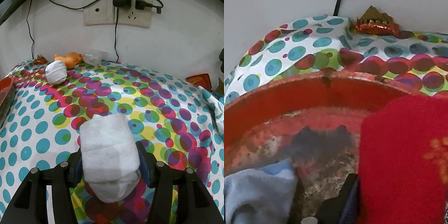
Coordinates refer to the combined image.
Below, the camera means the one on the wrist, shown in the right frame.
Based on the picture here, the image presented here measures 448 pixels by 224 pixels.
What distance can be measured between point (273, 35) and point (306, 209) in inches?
10.04

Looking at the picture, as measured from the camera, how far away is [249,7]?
375 mm

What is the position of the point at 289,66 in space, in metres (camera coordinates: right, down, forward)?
(-0.060, -0.055, 0.275)

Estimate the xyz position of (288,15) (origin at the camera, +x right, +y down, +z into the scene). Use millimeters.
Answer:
(-93, -165, 368)

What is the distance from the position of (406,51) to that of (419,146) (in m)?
0.204

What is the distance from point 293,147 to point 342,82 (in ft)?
0.255

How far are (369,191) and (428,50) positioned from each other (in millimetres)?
229

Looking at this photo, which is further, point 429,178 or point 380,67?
point 380,67

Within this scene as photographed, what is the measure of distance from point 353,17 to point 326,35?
70mm

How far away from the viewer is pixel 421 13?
29.0 centimetres

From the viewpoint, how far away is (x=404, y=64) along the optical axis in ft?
0.858

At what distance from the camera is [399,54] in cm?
27.5

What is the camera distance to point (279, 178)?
0.517 ft

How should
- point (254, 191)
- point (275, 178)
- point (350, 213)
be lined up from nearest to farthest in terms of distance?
point (350, 213) → point (254, 191) → point (275, 178)

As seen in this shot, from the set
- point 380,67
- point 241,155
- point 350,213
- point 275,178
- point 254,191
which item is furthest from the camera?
point 380,67

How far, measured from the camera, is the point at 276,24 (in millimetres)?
390

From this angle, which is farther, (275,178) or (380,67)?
(380,67)

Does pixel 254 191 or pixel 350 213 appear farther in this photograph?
pixel 254 191

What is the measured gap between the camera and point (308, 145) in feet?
0.707

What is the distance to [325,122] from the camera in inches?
8.96

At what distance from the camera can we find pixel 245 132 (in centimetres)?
24.0

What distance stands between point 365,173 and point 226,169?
0.173 metres

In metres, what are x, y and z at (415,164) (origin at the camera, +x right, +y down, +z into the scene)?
(0.037, 0.025, 0.101)
